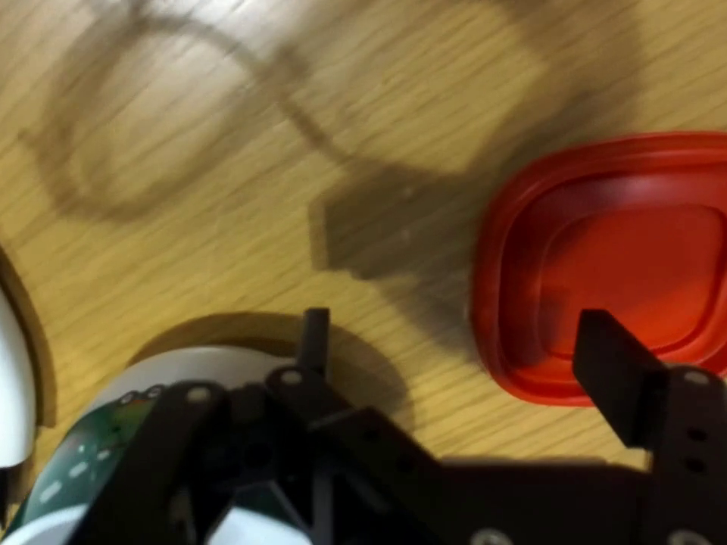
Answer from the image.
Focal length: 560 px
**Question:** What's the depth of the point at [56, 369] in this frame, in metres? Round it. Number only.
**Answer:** 0.23

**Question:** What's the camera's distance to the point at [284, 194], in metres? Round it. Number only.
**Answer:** 0.19

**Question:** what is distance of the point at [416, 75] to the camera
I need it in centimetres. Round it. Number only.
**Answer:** 17

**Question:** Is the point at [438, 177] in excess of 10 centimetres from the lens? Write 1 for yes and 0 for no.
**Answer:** 1

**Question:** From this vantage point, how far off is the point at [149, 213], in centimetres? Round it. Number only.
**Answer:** 19

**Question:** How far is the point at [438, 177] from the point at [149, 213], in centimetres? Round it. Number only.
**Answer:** 10

